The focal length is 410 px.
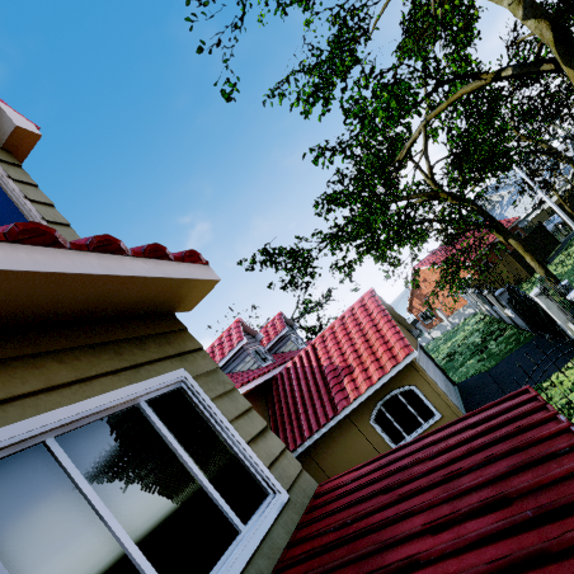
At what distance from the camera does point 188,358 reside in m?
3.72

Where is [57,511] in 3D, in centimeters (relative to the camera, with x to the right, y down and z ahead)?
(-111, 110, 198)

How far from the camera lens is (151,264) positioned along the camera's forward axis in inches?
134

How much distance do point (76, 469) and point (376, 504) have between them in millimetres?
1824

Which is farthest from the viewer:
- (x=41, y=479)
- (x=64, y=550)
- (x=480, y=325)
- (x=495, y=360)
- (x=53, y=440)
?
(x=480, y=325)

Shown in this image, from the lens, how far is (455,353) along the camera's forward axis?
2678 cm

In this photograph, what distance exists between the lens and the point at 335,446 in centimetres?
1370

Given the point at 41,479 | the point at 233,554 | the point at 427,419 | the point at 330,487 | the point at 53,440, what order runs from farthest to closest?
1. the point at 427,419
2. the point at 330,487
3. the point at 233,554
4. the point at 53,440
5. the point at 41,479

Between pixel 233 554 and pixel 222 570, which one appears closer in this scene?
pixel 222 570

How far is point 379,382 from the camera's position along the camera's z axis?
12.8 meters

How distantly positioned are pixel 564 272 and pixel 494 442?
25.9m

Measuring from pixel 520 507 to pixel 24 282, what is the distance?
279cm

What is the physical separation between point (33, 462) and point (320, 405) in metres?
12.6

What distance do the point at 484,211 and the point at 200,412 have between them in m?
21.1

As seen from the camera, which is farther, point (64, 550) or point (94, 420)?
point (94, 420)

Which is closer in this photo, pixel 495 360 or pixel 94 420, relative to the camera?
pixel 94 420

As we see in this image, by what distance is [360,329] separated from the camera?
15.1 meters

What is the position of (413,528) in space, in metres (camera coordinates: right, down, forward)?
(0.69, 1.32, 2.03)

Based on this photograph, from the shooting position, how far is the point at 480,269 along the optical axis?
1441 inches

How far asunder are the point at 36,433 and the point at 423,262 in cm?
4215

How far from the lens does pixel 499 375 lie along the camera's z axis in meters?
15.5

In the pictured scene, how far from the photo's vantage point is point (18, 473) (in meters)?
2.00

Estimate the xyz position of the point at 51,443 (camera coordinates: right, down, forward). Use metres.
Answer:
(-1.24, 0.85, 2.21)
